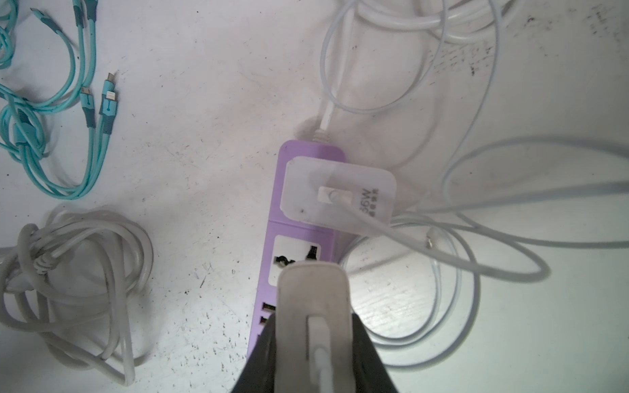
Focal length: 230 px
**Question:** distance from camera to the white blocky charger plug near x=312, y=293? Answer in a sentence.
**Answer:** It's 3.1 in away.

**Question:** Distance of the point at x=381, y=127 from the lens? Tell me briefly.
**Answer:** 7.0 in.

**Question:** How far away from the viewer does the point at x=479, y=64 sit? Answer in a sentence.
**Answer:** I'd estimate 6.4 in.

**Question:** 4.8 in: is the point at x=414, y=50 farther than that from the camera? Reply YES or NO.
**Answer:** YES.

**Question:** Say the depth of the point at x=327, y=86. Tell me briefly.
**Answer:** Looks like 7.3 in.

**Question:** Work out how far the point at x=352, y=375 is from the camera's viewpoint. Tell me briefly.
**Answer:** 2.9 in, roughly.

**Question:** Camera-wise, the point at x=61, y=90 or the point at x=291, y=79, which is closer? Tell me briefly.
**Answer:** The point at x=291, y=79, by the look of it.

